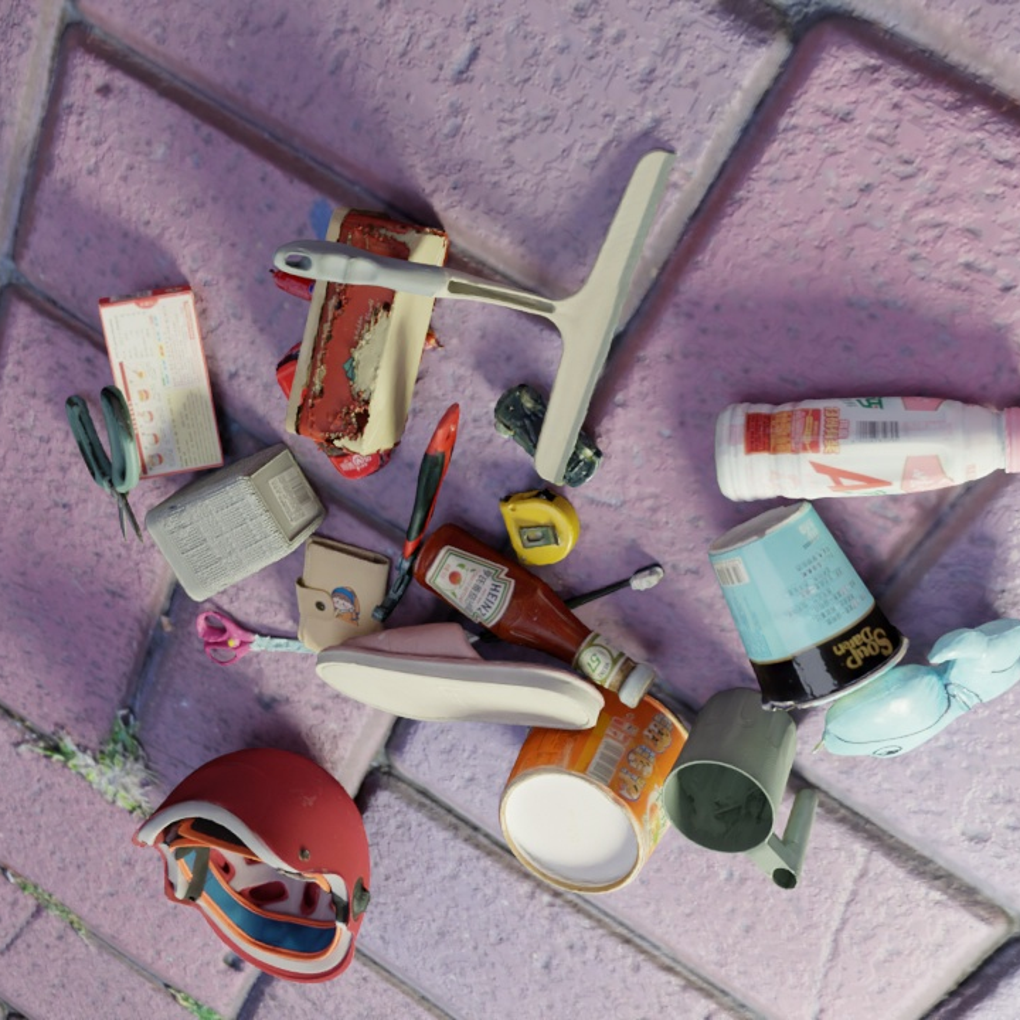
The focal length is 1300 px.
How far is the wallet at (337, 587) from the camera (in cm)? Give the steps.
Edges: (315, 535), (315, 652)
Real size across the view: about 10.3 cm
Apparent size = 652 - 535 = 117 px
Distance from the camera = focal length * real size / apparent size = 1300 * 10.3 / 117 = 114.4 cm
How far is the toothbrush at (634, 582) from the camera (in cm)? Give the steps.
Edges: (474, 643), (664, 570)
Real size across the view: about 16.3 cm
Apparent size = sqrt((664 - 474)^2 + (643 - 570)^2) = 204 px
Distance from the camera = focal length * real size / apparent size = 1300 * 16.3 / 204 = 103.9 cm
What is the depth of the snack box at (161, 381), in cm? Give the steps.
Edges: (144, 294), (178, 473)
Real size across the view: about 15.3 cm
Apparent size = sqrt((178 - 144)^2 + (473 - 294)^2) = 182 px
Distance from the camera = focal length * real size / apparent size = 1300 * 15.3 / 182 = 109.3 cm
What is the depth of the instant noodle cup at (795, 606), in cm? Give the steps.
Edges: (757, 515), (846, 695)
Real size across the view: about 14.0 cm
Apparent size = sqrt((846 - 757)^2 + (695 - 515)^2) = 201 px
Distance from the camera = focal length * real size / apparent size = 1300 * 14.0 / 201 = 90.5 cm
